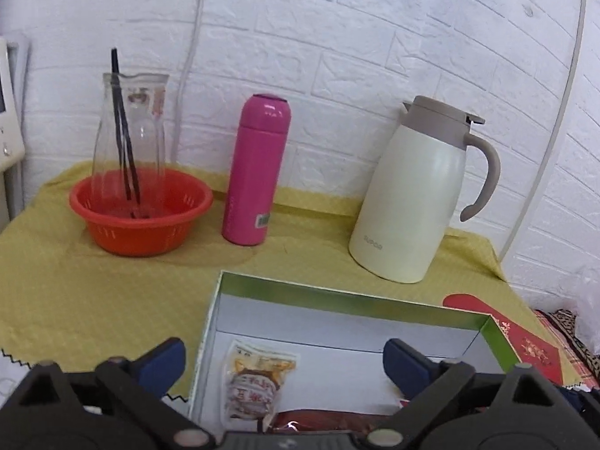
For the cream thermos jug to get to the pink bottle, it must be dragged across the image to the left.
The pink bottle is the target; the vertical direction the cream thermos jug needs to travel in the image is up.
